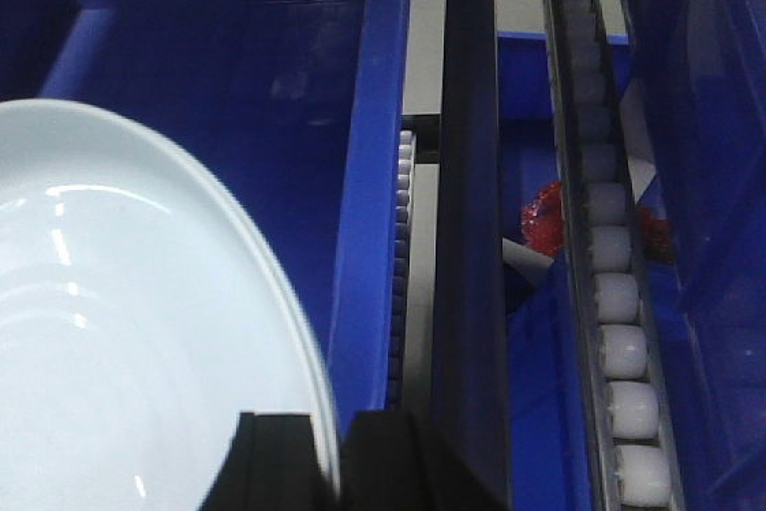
Can I get the width of the rollers?
(a) 0.5 inches
(b) 0.2 inches
(c) 1.0 inches
c
Say the depth of the plate.
(a) 3.0 inches
(b) 6.7 inches
b
